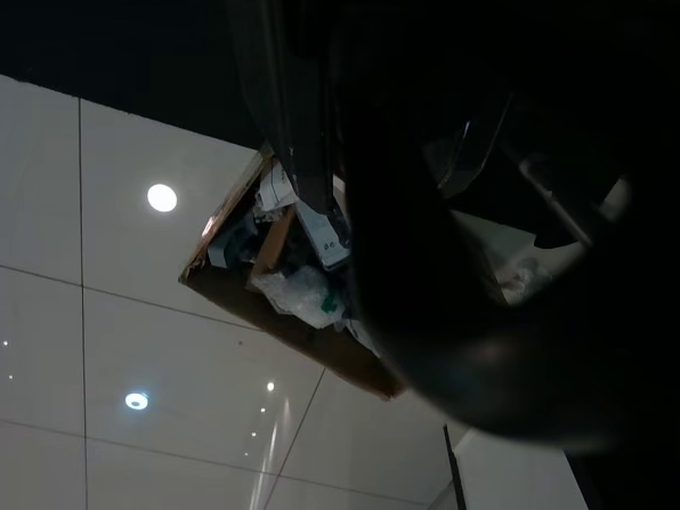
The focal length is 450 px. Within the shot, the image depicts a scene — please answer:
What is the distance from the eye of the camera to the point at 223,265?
65.4cm

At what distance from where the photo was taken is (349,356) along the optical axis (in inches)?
31.63

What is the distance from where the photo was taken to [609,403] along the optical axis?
45 millimetres

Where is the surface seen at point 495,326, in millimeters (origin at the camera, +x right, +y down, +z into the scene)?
(23, 10, 66)

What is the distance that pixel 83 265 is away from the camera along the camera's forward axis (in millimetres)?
833

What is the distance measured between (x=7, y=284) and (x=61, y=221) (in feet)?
0.62

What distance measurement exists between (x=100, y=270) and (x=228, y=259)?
341 mm

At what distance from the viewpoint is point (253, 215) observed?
667 mm

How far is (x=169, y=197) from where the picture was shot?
2.490 ft

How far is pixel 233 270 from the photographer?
2.393 ft

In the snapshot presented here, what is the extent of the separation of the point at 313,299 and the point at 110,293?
0.46m

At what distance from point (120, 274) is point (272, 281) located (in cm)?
35.9

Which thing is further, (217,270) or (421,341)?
(217,270)

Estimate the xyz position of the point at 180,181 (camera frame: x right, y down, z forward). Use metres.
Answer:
(-0.262, -0.121, 0.743)

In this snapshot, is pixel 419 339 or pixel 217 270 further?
pixel 217 270

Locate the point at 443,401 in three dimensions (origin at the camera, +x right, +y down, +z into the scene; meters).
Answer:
(0.018, 0.025, 0.077)

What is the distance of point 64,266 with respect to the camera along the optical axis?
833 millimetres

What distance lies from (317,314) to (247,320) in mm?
123

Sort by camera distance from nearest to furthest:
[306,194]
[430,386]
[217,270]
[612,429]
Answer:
1. [612,429]
2. [430,386]
3. [306,194]
4. [217,270]

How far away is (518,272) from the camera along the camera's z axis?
0.85 metres

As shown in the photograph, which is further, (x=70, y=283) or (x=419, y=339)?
(x=70, y=283)

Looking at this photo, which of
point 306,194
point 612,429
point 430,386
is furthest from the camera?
point 306,194

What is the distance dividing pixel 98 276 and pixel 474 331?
36.01 inches
